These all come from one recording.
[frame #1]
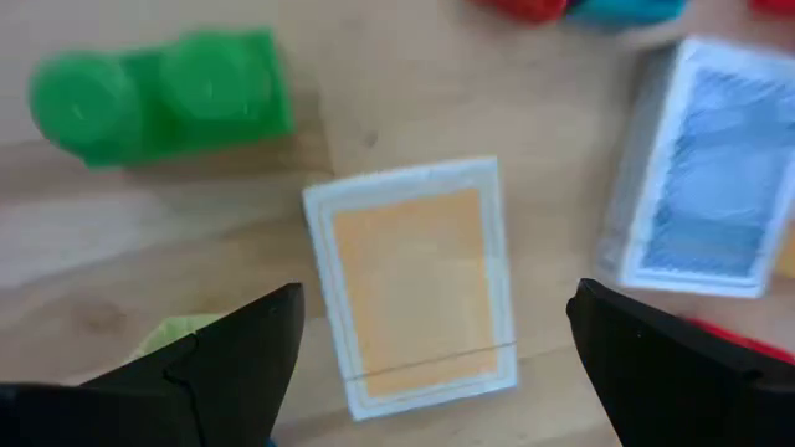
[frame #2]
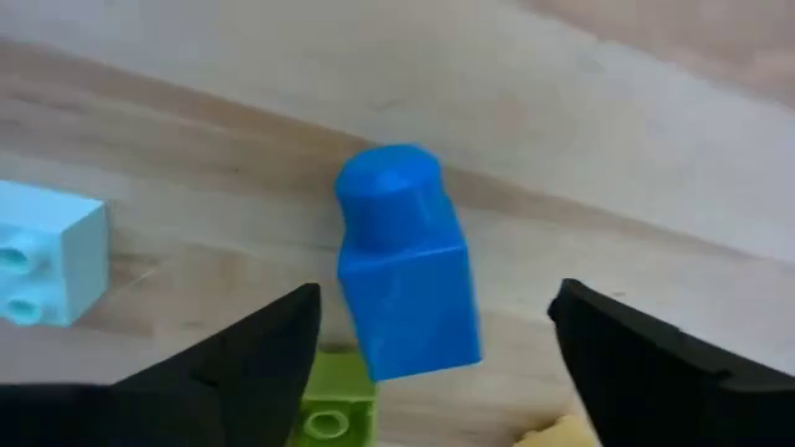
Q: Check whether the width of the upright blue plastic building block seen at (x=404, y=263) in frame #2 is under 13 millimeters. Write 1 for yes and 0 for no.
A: 0
